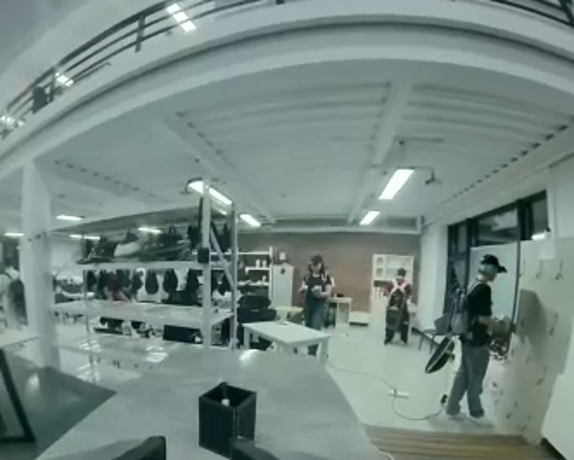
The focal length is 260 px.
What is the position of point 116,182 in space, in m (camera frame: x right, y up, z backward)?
(-2.673, 0.937, -3.775)

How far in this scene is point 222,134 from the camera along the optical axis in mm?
2939

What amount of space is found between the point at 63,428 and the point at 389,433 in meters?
2.668

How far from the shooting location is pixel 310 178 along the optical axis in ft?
14.501

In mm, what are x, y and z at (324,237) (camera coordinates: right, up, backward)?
(867, -170, -6408)

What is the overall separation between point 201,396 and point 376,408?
2774 millimetres

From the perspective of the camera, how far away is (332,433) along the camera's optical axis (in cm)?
49.9

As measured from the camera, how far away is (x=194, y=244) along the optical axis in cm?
213.3

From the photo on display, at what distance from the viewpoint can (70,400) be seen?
1358 millimetres

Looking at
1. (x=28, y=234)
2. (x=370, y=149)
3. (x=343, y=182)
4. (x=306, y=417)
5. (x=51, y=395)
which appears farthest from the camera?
(x=343, y=182)

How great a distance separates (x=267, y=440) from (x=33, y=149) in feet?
10.917

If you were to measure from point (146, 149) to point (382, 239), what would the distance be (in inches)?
201.91

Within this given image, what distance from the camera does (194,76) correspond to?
1.741 m

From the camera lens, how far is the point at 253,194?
4.907 metres

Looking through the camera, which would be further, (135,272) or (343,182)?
(343,182)

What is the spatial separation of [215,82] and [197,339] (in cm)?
231.5

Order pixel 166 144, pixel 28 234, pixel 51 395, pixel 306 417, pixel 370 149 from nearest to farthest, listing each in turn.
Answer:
1. pixel 306 417
2. pixel 51 395
3. pixel 28 234
4. pixel 166 144
5. pixel 370 149

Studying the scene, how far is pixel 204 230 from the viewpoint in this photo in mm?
1663

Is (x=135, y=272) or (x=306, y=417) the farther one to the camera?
(x=135, y=272)

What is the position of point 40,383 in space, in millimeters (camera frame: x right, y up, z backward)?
(-2372, -1387, -1482)

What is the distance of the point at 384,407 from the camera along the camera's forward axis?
246.7 centimetres

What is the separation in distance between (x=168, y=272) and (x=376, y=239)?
4.991 meters
